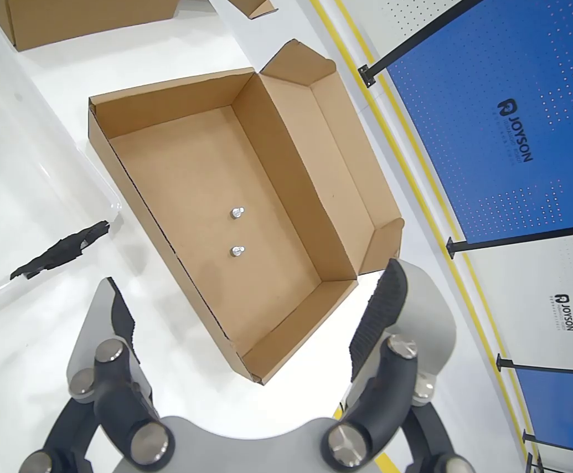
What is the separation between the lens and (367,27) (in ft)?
5.38

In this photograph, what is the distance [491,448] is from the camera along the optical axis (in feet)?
7.57

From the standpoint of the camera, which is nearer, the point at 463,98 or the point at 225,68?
the point at 225,68

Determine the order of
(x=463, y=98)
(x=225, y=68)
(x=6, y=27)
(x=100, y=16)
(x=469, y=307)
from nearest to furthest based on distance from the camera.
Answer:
1. (x=6, y=27)
2. (x=100, y=16)
3. (x=225, y=68)
4. (x=463, y=98)
5. (x=469, y=307)

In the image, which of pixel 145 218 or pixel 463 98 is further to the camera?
pixel 463 98

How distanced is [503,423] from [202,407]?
3558 millimetres

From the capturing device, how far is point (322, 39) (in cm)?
175.6

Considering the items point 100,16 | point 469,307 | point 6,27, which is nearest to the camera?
point 6,27

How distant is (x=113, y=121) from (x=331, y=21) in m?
1.95

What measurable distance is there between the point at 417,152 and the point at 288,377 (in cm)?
200.1

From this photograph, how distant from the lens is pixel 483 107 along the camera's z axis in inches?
62.73

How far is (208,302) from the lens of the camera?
12.58 inches

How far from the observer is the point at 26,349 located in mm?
208

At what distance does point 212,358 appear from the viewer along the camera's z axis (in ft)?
1.03

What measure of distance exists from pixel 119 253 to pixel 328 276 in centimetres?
30.3

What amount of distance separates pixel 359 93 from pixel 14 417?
85.42 inches

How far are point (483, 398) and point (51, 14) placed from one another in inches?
129.36

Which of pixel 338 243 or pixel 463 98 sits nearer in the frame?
pixel 338 243

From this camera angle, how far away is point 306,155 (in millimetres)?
432

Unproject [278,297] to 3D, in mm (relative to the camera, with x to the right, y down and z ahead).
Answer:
(-14, 94, 388)

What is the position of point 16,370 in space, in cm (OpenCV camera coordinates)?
(-24.4, 12.2, 20.0)

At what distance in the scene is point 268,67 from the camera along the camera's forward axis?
35.8cm

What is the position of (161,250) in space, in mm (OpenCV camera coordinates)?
(-140, 18, 283)
